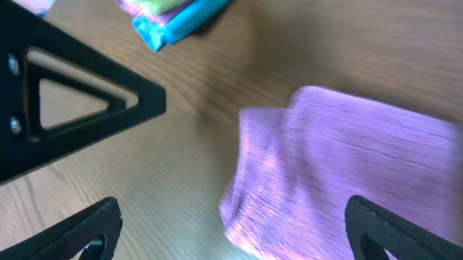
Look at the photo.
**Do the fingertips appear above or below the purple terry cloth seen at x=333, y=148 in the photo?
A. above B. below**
B.

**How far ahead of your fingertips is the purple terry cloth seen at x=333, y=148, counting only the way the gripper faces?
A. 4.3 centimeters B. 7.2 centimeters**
B.

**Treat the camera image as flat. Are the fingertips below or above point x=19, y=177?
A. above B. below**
B.

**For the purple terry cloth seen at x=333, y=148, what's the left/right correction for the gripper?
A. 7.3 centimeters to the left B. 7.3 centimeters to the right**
B.

